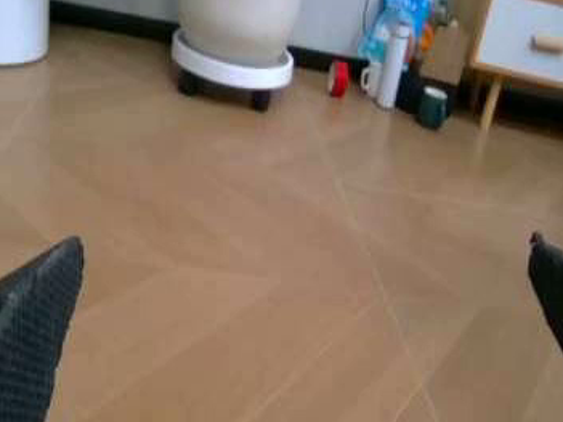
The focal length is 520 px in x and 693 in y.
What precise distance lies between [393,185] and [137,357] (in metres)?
0.857

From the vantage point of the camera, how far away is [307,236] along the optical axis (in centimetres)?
111.3

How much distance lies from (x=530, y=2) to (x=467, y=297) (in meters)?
1.056

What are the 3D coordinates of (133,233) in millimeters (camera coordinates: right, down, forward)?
(-287, 33, 988)

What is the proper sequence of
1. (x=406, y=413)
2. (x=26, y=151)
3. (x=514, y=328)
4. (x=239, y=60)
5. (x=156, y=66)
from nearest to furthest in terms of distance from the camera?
(x=406, y=413) < (x=514, y=328) < (x=26, y=151) < (x=239, y=60) < (x=156, y=66)

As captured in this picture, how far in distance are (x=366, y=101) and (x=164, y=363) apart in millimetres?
1349

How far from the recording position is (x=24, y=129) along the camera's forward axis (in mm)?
1217

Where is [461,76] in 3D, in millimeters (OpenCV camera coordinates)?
(691, -388, 2069)

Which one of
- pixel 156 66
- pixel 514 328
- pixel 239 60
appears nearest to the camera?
pixel 514 328

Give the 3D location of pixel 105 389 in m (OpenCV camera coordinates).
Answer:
(-0.245, 0.185, 0.695)

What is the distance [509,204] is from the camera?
1.463 m

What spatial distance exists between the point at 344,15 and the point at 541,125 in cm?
84.1

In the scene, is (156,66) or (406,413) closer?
(406,413)

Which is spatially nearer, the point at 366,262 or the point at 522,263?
the point at 366,262

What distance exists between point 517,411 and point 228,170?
29.00 inches

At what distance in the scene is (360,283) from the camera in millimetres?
1029

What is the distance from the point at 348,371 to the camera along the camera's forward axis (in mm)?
833

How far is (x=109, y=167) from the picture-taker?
1.159 metres

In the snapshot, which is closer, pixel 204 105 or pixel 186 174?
pixel 186 174

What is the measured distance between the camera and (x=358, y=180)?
138.5 cm

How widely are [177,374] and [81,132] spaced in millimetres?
700

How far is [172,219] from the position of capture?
1.050m

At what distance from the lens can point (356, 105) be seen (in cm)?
185.7
